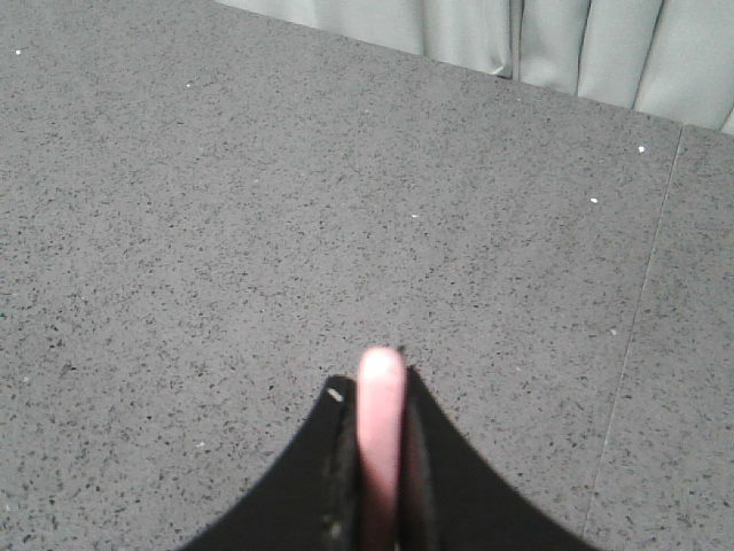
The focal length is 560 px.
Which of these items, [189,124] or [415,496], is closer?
[415,496]

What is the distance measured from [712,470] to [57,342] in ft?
1.198

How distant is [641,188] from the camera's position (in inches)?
16.59

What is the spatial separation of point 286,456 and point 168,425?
0.247 metres

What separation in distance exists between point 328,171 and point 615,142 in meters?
0.231

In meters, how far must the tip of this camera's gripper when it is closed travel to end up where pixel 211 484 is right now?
0.200

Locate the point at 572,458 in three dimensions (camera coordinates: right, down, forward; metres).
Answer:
(0.107, 0.100, 0.291)

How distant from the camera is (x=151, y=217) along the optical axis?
40.4 cm

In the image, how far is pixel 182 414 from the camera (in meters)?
0.307

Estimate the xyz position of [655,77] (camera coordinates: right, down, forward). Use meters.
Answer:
(0.234, -0.148, 0.456)

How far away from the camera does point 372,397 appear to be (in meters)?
0.091

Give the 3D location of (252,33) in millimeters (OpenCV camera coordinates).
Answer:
(-111, -229, 570)

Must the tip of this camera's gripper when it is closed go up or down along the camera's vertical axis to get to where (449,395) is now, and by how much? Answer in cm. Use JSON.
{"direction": "down", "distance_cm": 4.2}

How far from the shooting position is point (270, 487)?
0.245ft

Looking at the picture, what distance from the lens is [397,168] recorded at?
43.8cm

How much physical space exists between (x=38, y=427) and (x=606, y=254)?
35.7 cm

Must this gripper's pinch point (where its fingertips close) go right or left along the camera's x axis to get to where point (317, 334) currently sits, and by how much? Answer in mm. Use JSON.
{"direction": "left", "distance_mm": 31}

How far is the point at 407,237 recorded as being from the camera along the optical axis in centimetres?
39.2

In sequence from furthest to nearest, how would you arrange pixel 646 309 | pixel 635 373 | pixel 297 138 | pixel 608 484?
pixel 297 138 > pixel 646 309 > pixel 635 373 > pixel 608 484

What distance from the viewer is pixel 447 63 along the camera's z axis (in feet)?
1.748

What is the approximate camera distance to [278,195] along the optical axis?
0.418 meters

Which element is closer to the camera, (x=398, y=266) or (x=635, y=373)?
(x=635, y=373)

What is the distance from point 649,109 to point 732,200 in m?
0.108

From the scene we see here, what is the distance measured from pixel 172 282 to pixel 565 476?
0.842ft

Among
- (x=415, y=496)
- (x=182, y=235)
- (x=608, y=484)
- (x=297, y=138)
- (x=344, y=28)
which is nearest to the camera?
(x=415, y=496)

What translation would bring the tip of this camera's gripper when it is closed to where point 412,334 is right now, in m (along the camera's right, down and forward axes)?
(0.026, 0.012, 0.223)
